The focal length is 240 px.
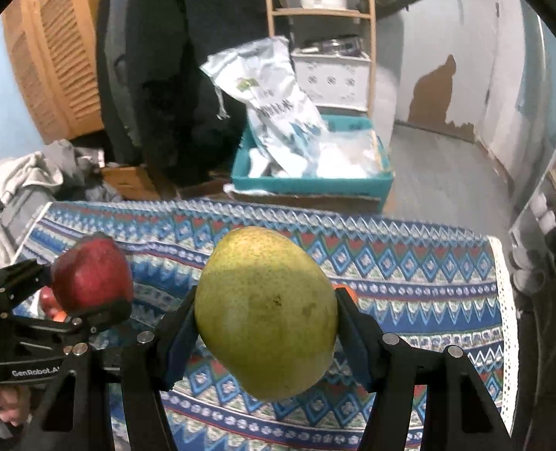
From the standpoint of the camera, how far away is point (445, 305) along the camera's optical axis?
0.875 feet

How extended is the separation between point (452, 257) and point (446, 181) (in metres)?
0.923

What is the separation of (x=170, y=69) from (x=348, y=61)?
1.491ft

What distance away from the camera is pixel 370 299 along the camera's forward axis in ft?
0.972

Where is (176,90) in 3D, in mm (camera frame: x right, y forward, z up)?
(-247, 486, 340)

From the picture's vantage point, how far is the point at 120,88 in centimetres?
45.5

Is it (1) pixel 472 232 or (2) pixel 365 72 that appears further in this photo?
(2) pixel 365 72

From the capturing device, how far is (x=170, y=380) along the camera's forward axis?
6.1 cm

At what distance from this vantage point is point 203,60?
450 mm

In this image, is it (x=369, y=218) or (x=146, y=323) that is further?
(x=369, y=218)

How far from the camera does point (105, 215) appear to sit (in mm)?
430

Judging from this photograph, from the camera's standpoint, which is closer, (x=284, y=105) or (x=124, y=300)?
(x=124, y=300)

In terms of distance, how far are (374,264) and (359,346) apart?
0.899 feet

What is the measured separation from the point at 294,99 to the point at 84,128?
84.6 centimetres

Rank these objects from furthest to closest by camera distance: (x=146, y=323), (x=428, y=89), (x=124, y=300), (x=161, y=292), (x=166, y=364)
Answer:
(x=428, y=89), (x=161, y=292), (x=146, y=323), (x=124, y=300), (x=166, y=364)

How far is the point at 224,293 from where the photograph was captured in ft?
0.282

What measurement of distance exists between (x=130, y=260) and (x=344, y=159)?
0.471 meters

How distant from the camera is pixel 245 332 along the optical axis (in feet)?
0.266

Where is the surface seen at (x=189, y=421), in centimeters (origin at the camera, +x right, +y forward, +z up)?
(-10.1, 19.3, -23.0)

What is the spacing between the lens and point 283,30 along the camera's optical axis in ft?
2.200

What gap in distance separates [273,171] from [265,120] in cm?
12.7

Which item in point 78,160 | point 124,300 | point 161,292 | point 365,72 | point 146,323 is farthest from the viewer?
point 78,160

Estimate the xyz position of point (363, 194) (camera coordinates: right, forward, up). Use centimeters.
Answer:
(18.4, 48.7, 6.8)
